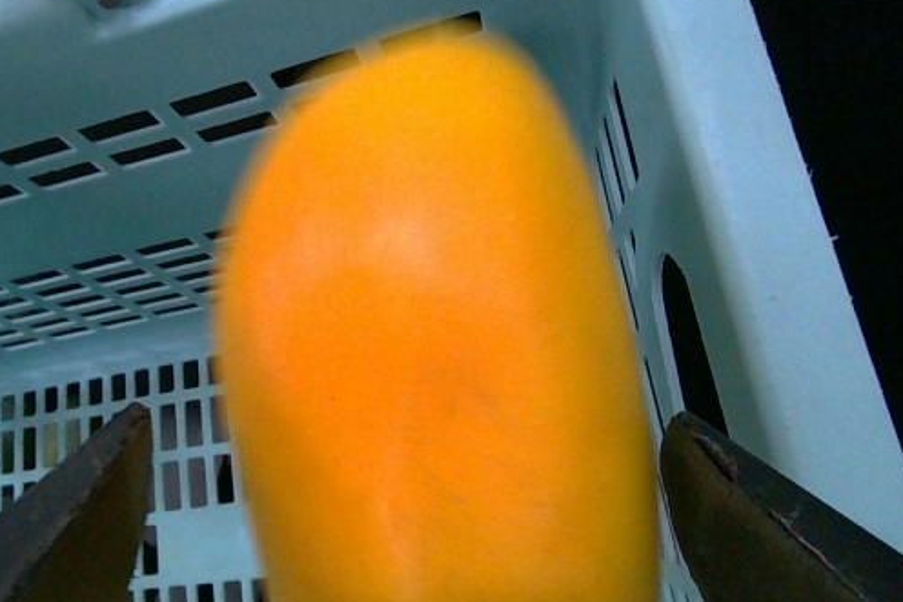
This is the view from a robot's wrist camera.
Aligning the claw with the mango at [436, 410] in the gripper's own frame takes 0.3 cm right and 1.0 cm up.
